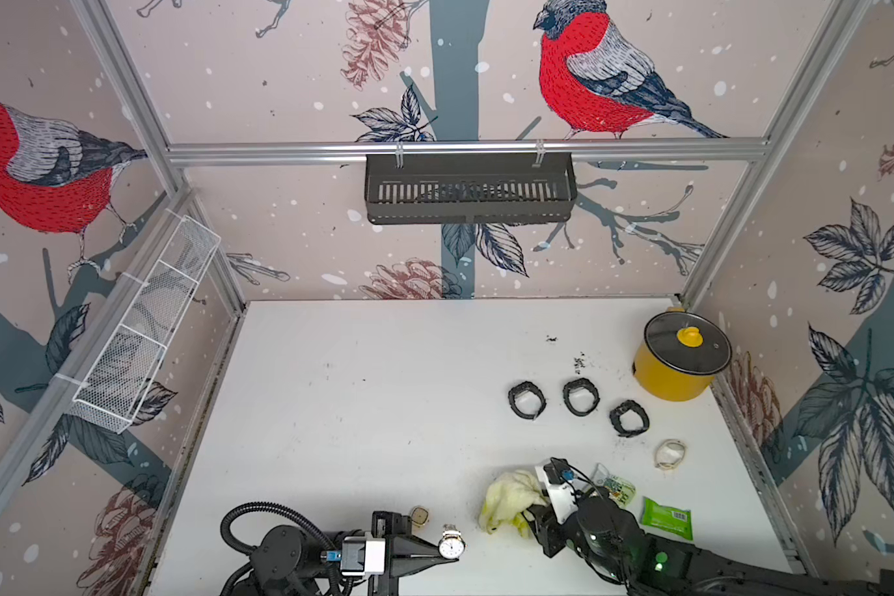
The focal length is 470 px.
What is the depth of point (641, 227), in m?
1.121
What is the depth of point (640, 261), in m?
1.192
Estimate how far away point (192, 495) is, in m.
0.930
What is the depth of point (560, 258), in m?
1.193
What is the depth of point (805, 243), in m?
0.842
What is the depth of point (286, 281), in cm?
123.0
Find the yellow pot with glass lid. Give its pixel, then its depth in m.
(678, 354), 0.985 m
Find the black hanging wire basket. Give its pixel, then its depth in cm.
(431, 189), 108.3 cm
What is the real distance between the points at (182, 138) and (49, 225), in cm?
34.1
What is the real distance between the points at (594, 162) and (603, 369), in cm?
45.6
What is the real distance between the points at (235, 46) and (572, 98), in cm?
61.8
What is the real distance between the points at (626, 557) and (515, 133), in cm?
79.0
